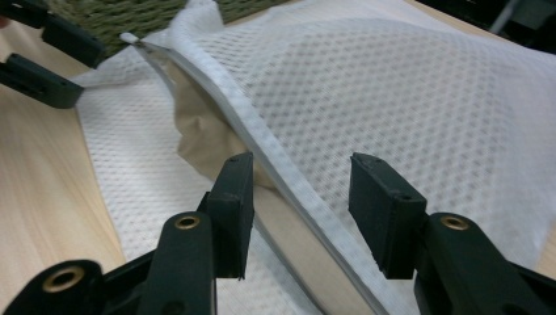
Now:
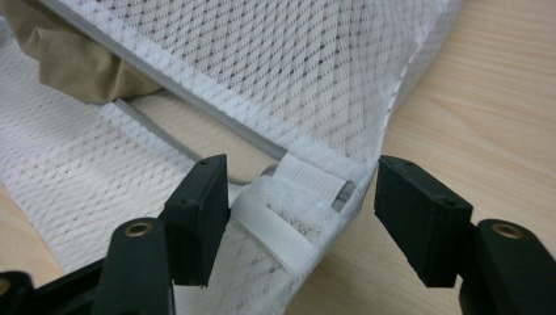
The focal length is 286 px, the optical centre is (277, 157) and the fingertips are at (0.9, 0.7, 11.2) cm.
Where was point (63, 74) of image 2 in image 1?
[203, 158]
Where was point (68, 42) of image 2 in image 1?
[219, 135]
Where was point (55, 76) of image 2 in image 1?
[195, 157]
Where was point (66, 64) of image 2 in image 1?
[209, 153]
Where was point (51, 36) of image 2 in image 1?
[209, 128]
